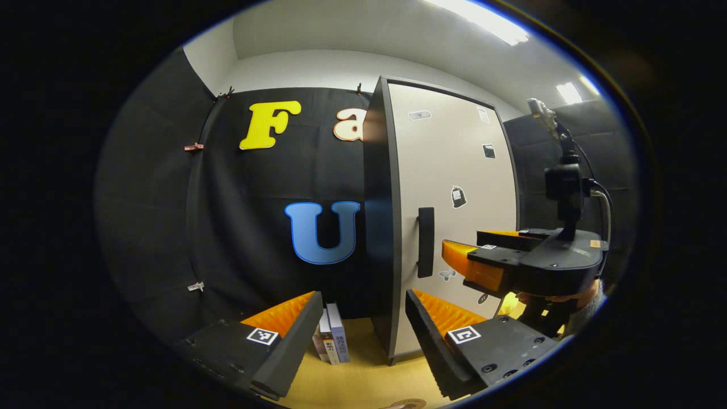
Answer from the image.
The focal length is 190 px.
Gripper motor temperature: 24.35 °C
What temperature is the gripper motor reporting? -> The gripper motor is reporting 24.35 °C.
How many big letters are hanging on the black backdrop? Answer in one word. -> Three
what depth is the surface at (x=329, y=229) at -> around 29.5 inches
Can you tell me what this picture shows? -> A wide, rounded view shows robot grippers with orange fingers in front of a pale cabinet, with colorful letters on a black cloth behind it.
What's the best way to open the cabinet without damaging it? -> Grip the black handle firmly and pull the door gently and steadily.
Tell me how far into the scene the handle at (x=425, y=242) sits, measured from the camera. -> around 11.9 inches
How far back from the lens is the cabinet at (x=454, y=170)? -> around 13.3 inches
